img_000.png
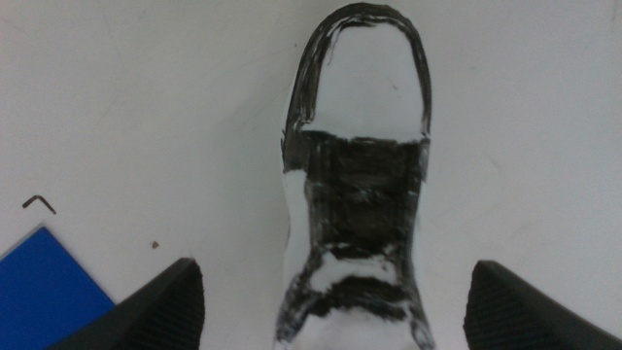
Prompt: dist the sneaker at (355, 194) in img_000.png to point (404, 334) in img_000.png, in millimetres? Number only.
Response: 45

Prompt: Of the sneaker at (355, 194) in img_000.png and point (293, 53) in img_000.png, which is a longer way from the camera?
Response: point (293, 53) in img_000.png

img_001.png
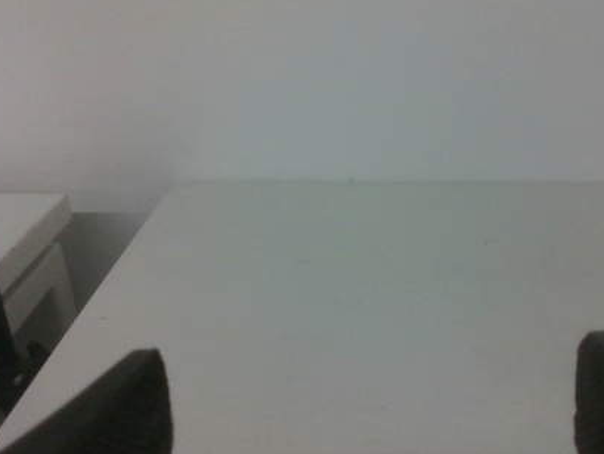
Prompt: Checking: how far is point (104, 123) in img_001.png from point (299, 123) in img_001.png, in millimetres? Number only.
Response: 183

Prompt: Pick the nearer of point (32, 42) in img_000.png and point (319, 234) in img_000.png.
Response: point (319, 234) in img_000.png

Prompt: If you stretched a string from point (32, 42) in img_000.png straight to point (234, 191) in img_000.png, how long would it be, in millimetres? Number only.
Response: 97

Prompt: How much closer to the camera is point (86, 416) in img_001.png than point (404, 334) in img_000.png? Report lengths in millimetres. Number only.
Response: 38

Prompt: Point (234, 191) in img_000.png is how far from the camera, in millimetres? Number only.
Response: 185

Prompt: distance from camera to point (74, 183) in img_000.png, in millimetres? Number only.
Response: 180

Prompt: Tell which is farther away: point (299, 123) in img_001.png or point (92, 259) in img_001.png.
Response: point (92, 259) in img_001.png

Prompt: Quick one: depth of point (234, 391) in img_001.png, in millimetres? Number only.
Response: 379

